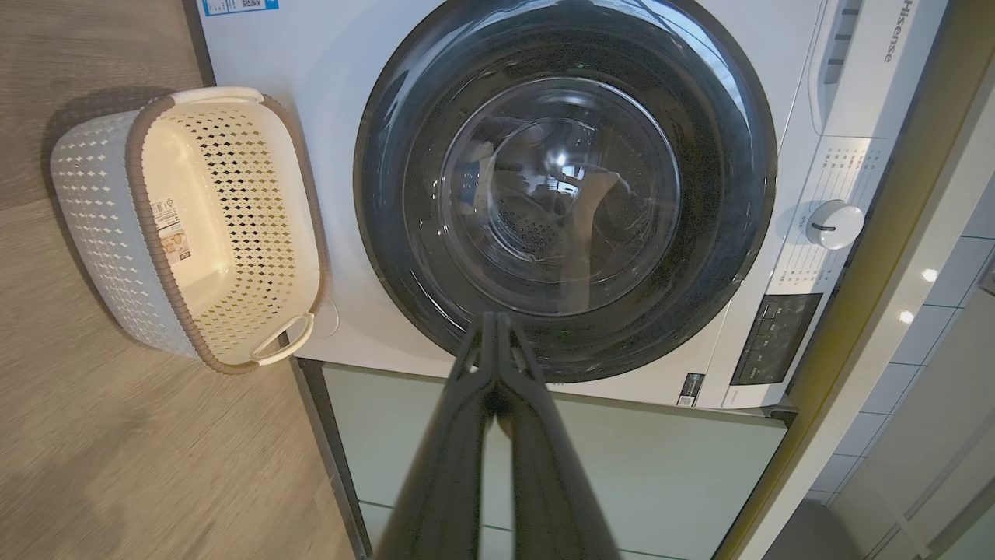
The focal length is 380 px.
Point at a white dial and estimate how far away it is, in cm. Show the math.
Pixel: (834, 224)
Edges: (810, 215), (859, 233)
Apparent span = sqrt((859 - 810)^2 + (233 - 215)^2) = 52 px
True span ≈ 5.6 cm
Distance = focal length * true span / apparent span = 380 * 5.6 / 52 = 40.9 cm
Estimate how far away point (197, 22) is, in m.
0.456
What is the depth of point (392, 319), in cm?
58.1
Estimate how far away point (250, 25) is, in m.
0.439
